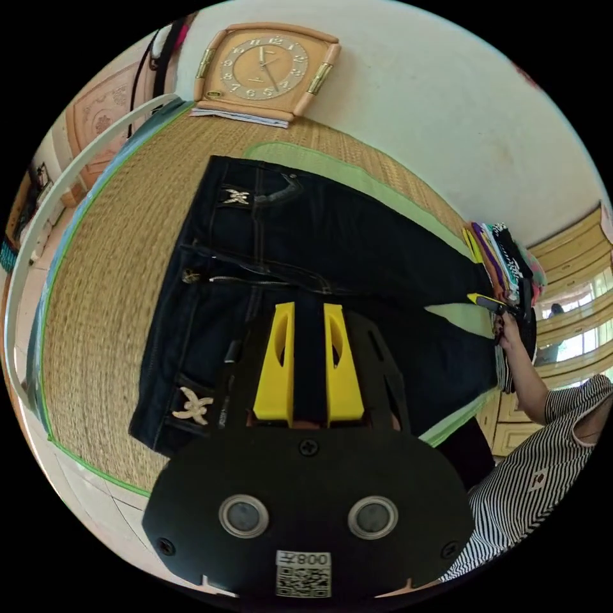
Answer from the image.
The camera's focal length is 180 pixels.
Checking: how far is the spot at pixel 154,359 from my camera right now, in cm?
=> 16.6
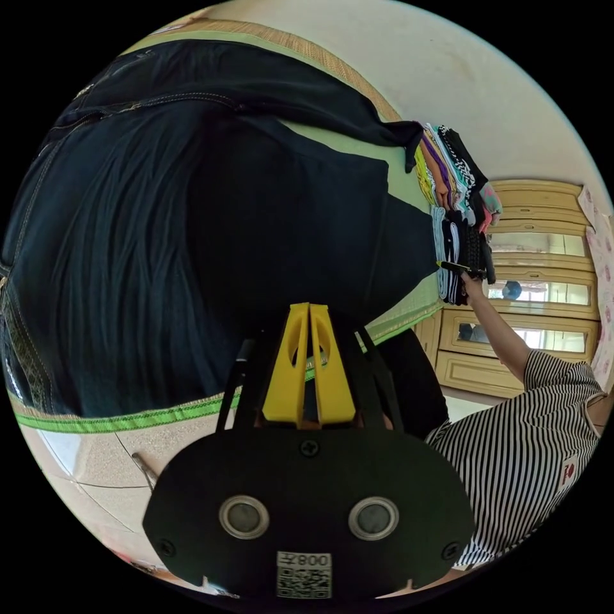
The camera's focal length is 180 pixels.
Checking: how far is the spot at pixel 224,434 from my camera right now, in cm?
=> 4.9
